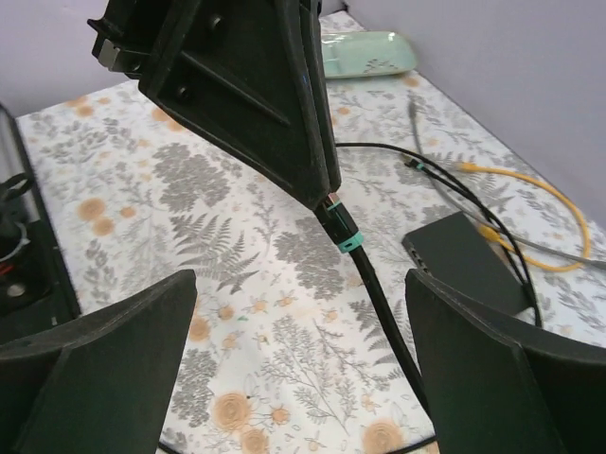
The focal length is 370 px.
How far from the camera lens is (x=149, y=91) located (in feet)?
0.472

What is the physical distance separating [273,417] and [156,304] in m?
0.361

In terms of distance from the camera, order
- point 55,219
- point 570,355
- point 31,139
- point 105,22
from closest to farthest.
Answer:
point 570,355 < point 105,22 < point 55,219 < point 31,139

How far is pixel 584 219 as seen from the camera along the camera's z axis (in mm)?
571

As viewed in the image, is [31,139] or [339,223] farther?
[31,139]

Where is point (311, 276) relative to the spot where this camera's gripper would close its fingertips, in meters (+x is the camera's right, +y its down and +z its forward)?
(0.013, 0.043, 0.357)

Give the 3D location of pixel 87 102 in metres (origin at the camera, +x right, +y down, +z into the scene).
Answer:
(-0.390, -0.233, 0.666)

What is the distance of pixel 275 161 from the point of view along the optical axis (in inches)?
6.20

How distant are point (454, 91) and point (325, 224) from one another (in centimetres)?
66.3

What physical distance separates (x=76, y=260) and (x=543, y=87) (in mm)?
727

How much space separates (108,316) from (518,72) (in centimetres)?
68.4

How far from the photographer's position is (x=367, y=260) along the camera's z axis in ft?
0.567

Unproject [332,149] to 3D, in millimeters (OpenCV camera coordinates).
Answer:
(13, -35, 161)

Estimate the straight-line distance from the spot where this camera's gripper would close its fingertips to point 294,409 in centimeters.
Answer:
32.9

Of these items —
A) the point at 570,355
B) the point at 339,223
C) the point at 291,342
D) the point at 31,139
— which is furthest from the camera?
the point at 31,139

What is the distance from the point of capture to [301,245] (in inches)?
20.86

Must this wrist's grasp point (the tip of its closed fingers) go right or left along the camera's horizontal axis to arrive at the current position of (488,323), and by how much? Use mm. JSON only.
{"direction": "right", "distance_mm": 47}

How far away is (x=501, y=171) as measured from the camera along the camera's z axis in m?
0.611

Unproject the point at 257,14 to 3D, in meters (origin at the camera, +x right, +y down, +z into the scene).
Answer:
(-0.017, -0.080, 0.137)

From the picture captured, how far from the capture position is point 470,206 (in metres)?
0.575

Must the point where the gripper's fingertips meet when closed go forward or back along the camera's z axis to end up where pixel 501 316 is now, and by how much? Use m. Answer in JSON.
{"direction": "back", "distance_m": 0.053}

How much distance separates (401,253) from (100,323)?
48.1 cm

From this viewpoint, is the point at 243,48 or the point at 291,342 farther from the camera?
the point at 291,342

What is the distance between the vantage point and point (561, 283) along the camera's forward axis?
513 mm

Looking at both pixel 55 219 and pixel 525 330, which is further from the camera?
pixel 55 219

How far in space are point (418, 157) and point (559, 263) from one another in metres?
0.259

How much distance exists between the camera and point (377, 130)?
2.141 feet
